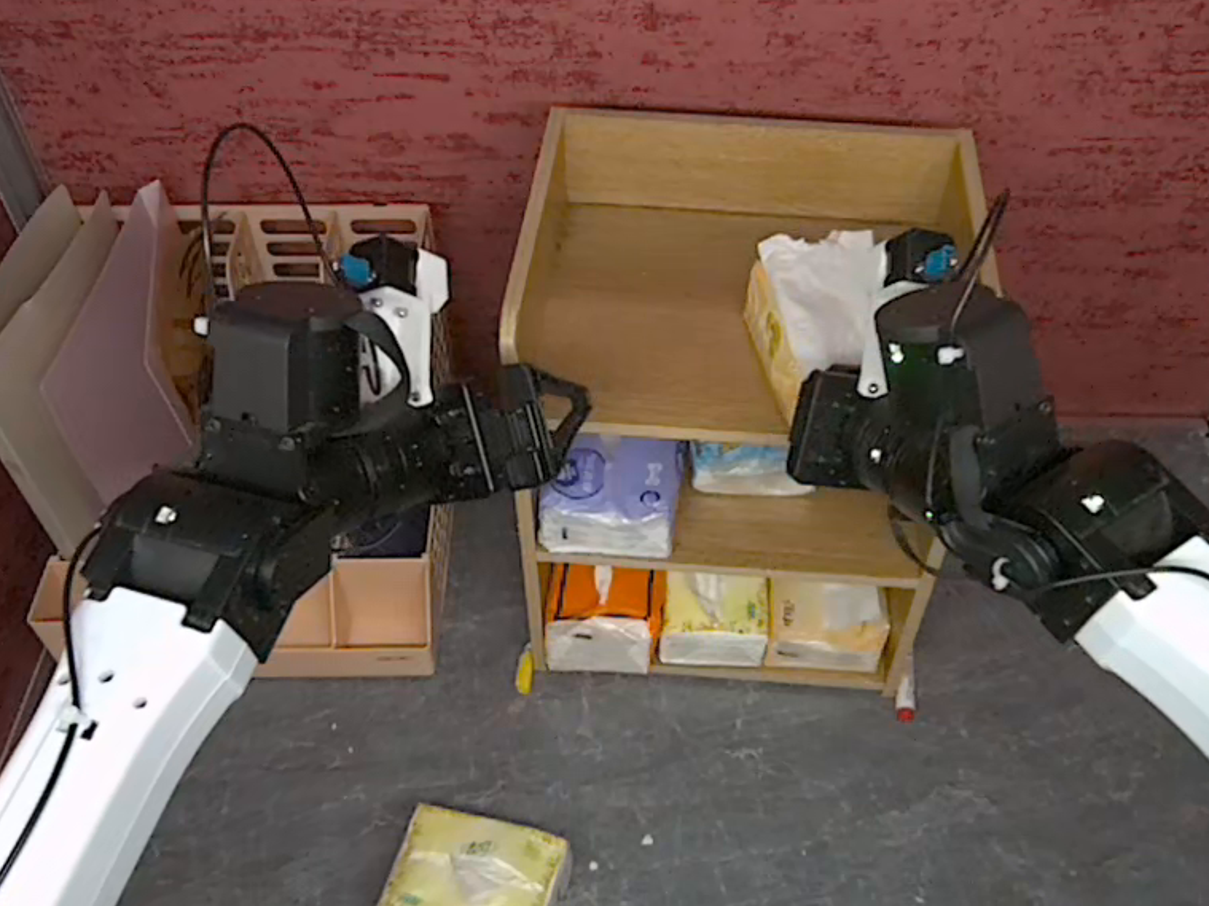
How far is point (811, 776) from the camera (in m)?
0.98
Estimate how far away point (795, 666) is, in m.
1.01
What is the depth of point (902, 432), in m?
0.56
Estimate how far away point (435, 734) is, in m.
1.00
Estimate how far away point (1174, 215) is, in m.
1.08
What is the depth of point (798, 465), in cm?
65.1
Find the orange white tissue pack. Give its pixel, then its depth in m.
(609, 620), 0.969 m
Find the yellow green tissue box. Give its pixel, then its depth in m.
(449, 873), 0.856 m
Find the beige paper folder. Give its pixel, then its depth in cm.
(48, 290), 89.3 cm
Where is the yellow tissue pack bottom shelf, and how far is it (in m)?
(712, 620), 0.980 m
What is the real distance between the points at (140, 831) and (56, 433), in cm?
51.0
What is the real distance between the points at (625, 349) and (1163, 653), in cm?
45.7
